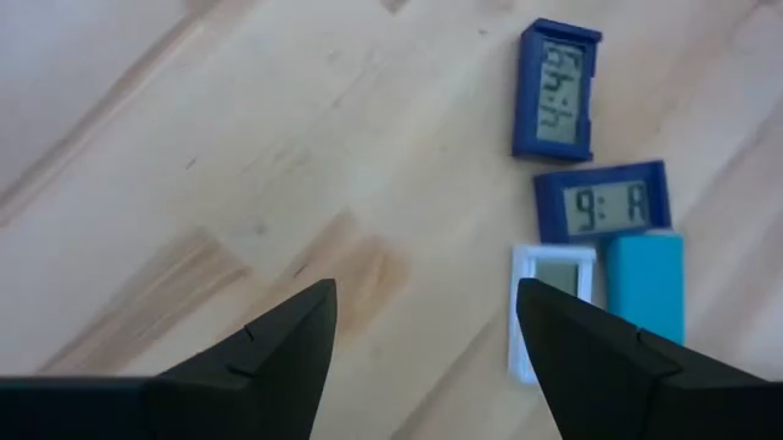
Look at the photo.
Operator: Left/right offset of the teal block with respect to the end effector?
A: right 11.0cm
B: left 11.0cm
Robot: A
Operator: How far is it, along the gripper's heading, from the fingertips to the teal block?
A: 6.9cm
B: 11.9cm
Robot: A
